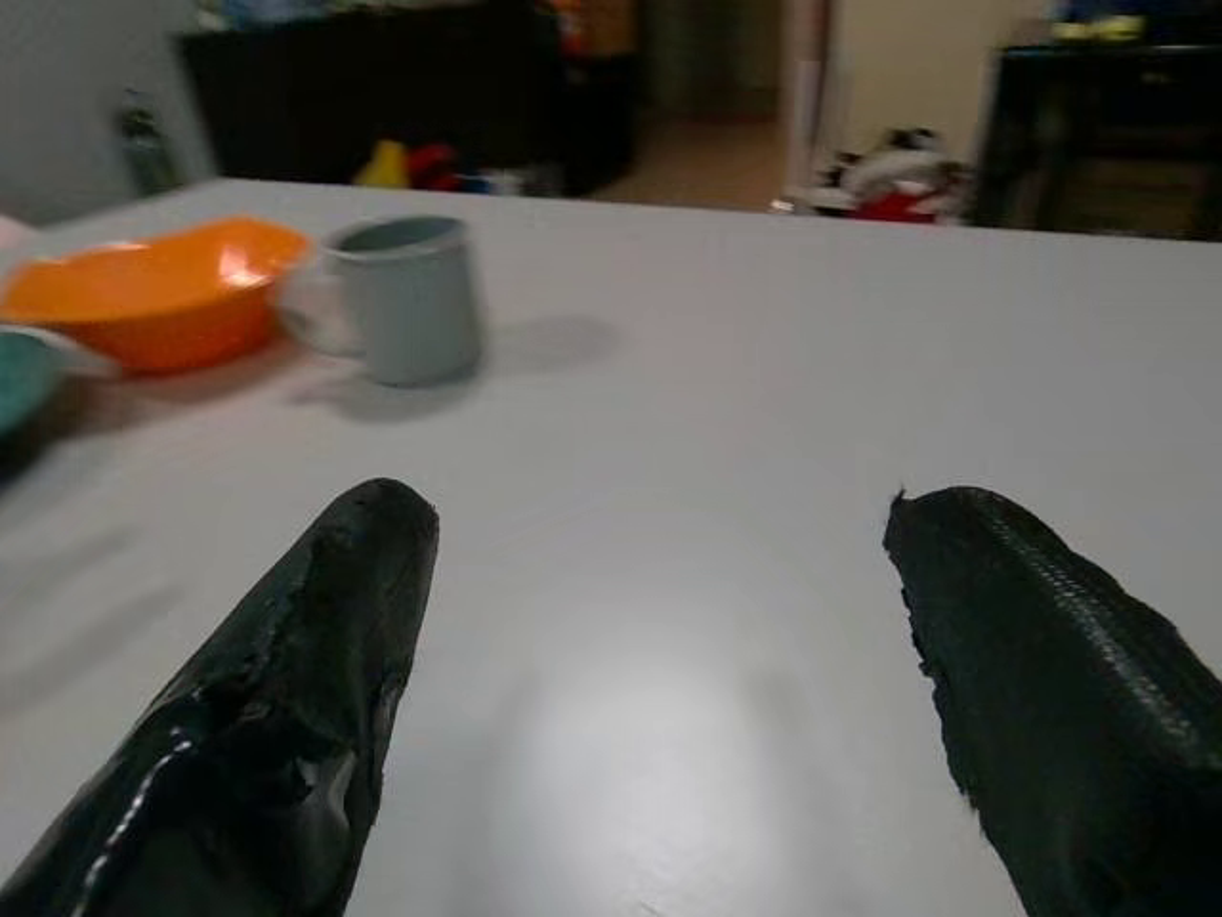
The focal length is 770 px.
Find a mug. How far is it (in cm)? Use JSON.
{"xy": [384, 295], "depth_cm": 40.6}
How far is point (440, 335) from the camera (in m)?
0.426
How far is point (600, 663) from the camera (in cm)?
25.5
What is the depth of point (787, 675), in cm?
24.4
